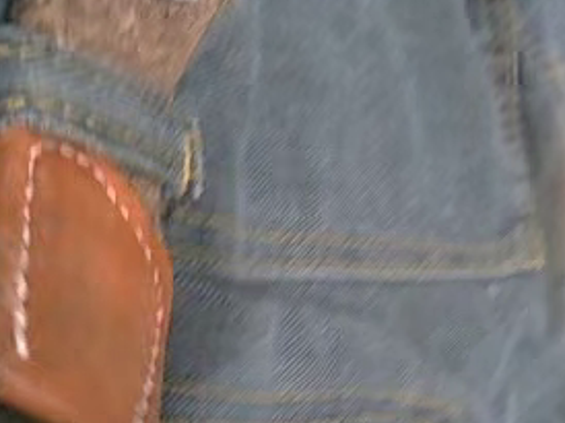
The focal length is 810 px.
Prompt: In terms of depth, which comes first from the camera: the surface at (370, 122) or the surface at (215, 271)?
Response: Out of the surface at (370, 122) and the surface at (215, 271), closest to the camera is the surface at (215, 271).

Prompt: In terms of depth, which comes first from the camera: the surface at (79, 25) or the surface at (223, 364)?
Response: Out of the surface at (79, 25) and the surface at (223, 364), closest to the camera is the surface at (79, 25).

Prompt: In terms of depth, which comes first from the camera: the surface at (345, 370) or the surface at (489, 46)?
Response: Out of the surface at (345, 370) and the surface at (489, 46), closest to the camera is the surface at (345, 370).

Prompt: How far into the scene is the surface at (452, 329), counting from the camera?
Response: In this image, the depth of the surface at (452, 329) is roughly 23.6 centimeters.

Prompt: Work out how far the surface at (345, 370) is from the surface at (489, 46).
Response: The direct distance between the surface at (345, 370) and the surface at (489, 46) works out to 15.6 centimeters.

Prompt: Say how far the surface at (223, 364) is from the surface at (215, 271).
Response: Between the surface at (223, 364) and the surface at (215, 271), the distance is 1.8 centimeters.

